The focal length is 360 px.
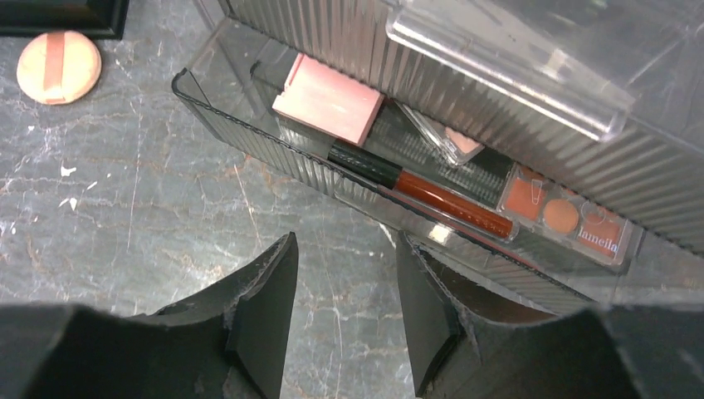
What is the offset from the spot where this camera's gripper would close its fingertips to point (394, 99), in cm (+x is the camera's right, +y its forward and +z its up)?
(2.0, 0.2, 6.0)

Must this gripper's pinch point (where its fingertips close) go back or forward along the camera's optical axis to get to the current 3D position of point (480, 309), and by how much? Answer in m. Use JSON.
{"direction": "back", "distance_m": 0.077}

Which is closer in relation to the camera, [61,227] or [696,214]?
[696,214]

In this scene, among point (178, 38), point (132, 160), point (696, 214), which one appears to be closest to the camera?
point (696, 214)

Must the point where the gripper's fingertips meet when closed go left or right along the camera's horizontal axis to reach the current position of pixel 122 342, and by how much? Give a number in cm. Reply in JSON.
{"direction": "left", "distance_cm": 2.4}

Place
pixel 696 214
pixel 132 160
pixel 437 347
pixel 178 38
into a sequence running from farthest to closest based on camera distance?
1. pixel 178 38
2. pixel 132 160
3. pixel 696 214
4. pixel 437 347

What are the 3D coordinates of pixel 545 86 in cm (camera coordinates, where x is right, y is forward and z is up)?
(5.3, 9.6, 3.1)

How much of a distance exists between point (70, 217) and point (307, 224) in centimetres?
16.7

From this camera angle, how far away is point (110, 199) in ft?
0.831

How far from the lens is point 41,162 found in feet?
0.849

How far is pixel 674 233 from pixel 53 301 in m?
0.342

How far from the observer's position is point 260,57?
18.2 cm

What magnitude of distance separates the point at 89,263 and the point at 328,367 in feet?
0.580

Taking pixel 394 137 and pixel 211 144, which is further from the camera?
pixel 211 144

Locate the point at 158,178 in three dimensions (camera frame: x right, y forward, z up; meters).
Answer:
(-0.137, 0.257, 0.016)

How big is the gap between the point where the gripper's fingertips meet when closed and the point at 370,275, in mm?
101

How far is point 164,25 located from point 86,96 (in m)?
0.082

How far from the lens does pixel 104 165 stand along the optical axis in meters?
0.258

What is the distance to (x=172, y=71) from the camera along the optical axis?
0.905ft

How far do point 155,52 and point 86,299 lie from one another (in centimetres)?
18.8

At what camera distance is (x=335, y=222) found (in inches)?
9.88

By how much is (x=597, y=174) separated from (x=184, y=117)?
26.0cm

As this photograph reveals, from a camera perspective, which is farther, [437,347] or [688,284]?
[688,284]

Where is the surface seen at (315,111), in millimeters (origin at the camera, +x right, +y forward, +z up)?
(-18, 188, 46)

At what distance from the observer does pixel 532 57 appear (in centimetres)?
9.8

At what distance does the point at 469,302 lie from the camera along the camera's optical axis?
0.257 feet

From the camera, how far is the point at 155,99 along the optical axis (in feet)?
0.888
